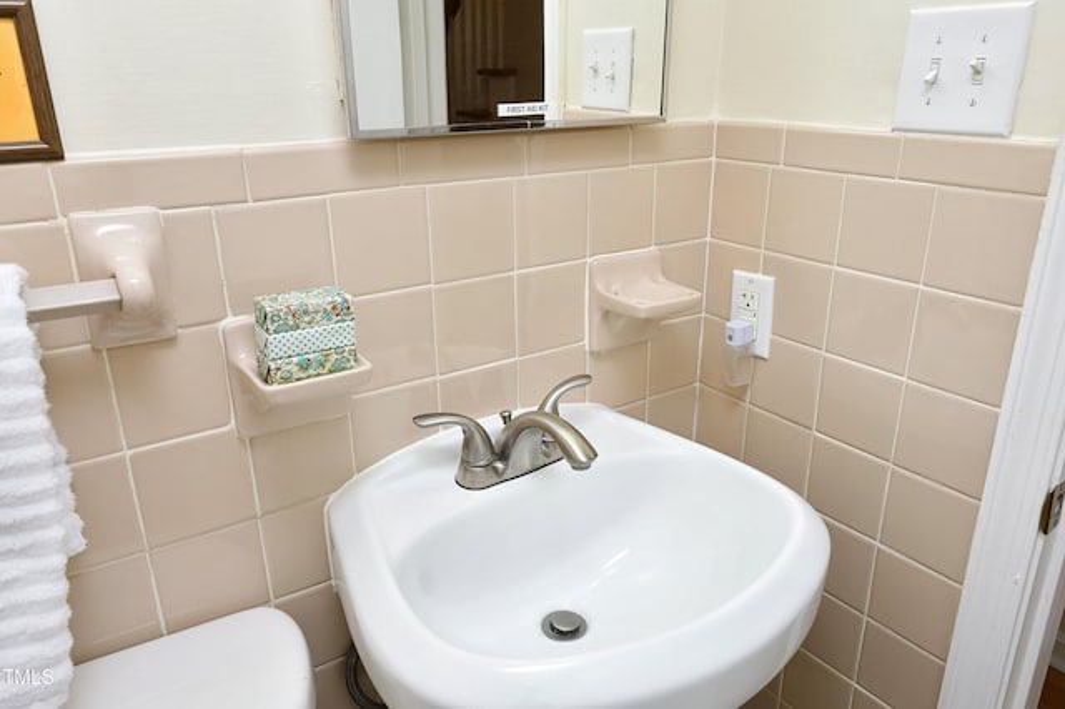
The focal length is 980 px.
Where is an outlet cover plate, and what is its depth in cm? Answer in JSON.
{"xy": [754, 307], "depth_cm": 118.0}
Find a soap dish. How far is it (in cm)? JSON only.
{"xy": [283, 396], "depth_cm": 85.9}
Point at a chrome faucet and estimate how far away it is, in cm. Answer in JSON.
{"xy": [518, 441], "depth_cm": 103.9}
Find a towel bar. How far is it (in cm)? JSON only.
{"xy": [72, 300], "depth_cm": 77.0}
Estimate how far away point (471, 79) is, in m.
0.974
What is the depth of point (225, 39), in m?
0.851
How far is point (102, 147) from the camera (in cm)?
82.4
